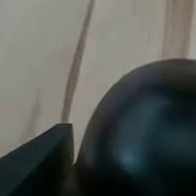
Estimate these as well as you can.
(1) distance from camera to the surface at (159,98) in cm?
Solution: 7
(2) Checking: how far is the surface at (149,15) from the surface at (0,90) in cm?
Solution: 7
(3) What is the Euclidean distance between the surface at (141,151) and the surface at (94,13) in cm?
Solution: 11
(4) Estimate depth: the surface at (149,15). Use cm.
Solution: 17
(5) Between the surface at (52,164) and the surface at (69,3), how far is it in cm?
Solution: 10
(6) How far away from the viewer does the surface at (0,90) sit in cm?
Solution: 17
